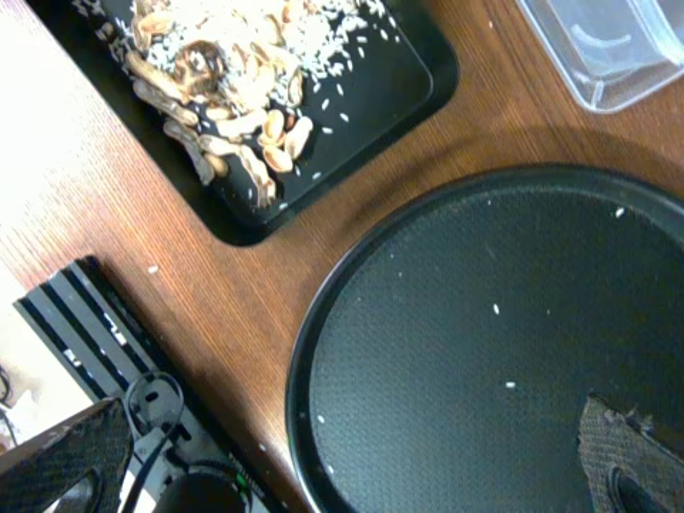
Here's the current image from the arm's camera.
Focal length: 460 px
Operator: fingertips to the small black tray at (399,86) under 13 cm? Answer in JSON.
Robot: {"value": false}
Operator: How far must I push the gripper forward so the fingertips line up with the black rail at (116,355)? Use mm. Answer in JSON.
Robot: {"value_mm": 205}
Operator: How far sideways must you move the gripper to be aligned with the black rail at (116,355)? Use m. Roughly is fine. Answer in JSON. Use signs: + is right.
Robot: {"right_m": -0.18}
